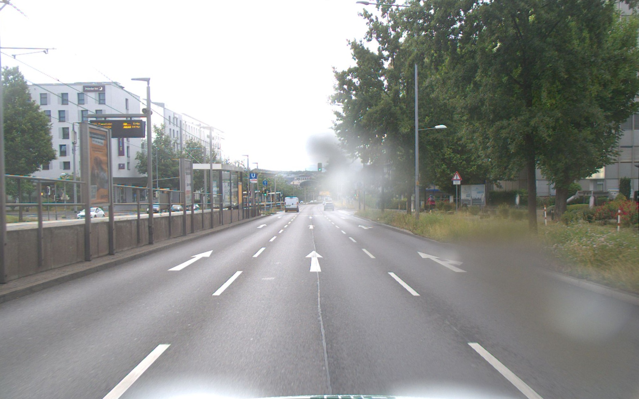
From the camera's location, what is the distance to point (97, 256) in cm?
1291

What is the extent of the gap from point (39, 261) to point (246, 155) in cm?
3477

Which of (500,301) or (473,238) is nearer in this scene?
(500,301)

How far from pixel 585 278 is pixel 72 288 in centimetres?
921

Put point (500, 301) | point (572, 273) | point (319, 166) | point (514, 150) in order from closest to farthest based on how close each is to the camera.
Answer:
point (500, 301), point (572, 273), point (514, 150), point (319, 166)

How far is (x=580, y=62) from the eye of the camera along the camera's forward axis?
14.9 metres

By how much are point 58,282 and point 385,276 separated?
6144 millimetres

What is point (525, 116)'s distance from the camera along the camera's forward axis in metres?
14.1

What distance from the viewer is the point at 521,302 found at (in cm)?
830

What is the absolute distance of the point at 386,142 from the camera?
31.7 metres

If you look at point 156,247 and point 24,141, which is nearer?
point 156,247

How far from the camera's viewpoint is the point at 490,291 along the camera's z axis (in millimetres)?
9266

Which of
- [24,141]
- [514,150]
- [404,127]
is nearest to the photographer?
[514,150]

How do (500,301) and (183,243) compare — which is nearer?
(500,301)

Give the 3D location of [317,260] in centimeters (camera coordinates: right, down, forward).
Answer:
(-18, 158, 1389)

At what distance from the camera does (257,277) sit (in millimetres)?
10718

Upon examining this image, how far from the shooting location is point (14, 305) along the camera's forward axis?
7.87 meters

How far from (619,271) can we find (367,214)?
40.6 metres

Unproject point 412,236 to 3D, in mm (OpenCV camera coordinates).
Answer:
(3912, 1714, 23960)

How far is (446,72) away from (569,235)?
20.3ft

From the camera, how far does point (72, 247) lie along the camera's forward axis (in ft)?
37.9

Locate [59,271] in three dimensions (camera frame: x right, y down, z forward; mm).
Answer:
(-5190, 1408, 10502)

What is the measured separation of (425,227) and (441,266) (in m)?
12.8
